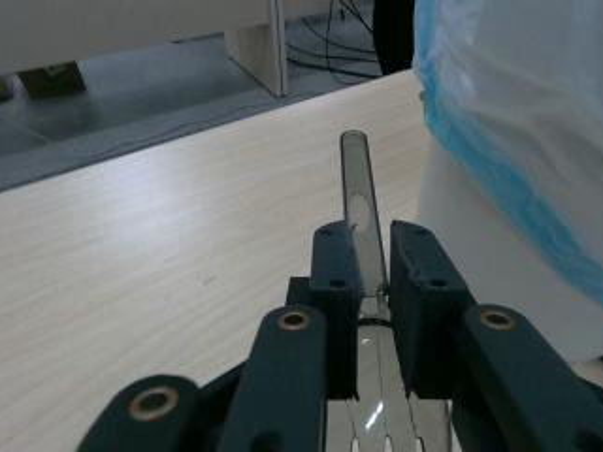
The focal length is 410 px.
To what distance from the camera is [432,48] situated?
213 mm

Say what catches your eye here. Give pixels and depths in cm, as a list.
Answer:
- thin flat metal handle (358, 200): 13.9 cm

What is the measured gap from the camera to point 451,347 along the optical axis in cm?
7.7

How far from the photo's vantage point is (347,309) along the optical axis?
0.078 m

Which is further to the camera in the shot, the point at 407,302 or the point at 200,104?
the point at 200,104

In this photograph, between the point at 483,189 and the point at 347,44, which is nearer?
the point at 483,189

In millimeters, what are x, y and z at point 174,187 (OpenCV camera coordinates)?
(-118, -36, 396)

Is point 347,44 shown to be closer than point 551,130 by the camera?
No

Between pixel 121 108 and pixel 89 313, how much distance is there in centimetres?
165.6

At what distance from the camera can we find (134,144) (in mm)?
1570

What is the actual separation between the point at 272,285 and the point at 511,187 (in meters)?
0.183

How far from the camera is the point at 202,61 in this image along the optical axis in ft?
6.757

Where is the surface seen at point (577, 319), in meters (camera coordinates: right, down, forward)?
(0.159, 0.054, 0.222)

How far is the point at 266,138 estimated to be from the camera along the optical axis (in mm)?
451

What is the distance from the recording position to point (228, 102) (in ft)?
5.851

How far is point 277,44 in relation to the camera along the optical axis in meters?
1.652

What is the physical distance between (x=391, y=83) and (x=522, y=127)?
15.31 inches

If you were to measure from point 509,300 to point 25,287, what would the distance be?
1.127ft
